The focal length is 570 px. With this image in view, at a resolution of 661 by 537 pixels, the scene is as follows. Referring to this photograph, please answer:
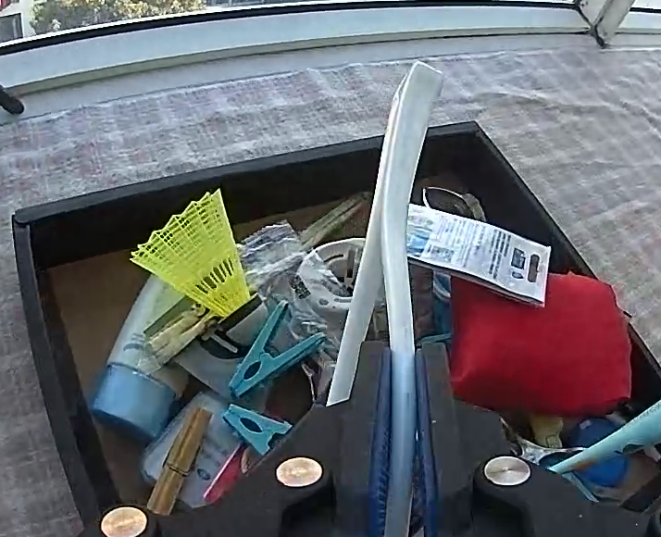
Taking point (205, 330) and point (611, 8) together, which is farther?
point (611, 8)

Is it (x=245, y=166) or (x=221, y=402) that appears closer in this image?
(x=221, y=402)

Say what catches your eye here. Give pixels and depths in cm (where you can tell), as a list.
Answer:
- yellow shuttlecock [197, 254]: 29.8 cm
- black tray [248, 175]: 36.3 cm
- red pouch [540, 342]: 30.8 cm
- long white massage stick [392, 212]: 13.7 cm
- patterned tube [655, 420]

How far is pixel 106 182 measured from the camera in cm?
38.8

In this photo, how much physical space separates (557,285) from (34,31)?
46.0cm

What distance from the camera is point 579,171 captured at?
1.690 ft

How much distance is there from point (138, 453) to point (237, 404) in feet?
0.22

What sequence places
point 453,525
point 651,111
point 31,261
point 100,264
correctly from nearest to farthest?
point 453,525 < point 31,261 < point 100,264 < point 651,111

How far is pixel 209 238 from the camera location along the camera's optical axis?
299mm

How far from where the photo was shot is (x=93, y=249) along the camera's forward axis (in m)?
0.35

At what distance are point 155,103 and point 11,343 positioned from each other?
0.761 ft

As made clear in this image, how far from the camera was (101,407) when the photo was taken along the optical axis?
274 millimetres

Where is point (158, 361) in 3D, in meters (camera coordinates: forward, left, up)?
(0.287, 0.090, -0.049)

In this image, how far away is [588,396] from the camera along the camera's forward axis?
0.983ft

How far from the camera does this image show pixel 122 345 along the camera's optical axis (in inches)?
11.65

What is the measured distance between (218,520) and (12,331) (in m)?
0.30

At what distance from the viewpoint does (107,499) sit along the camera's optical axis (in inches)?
9.90

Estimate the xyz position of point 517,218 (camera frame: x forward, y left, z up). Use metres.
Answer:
(0.417, -0.142, 0.037)
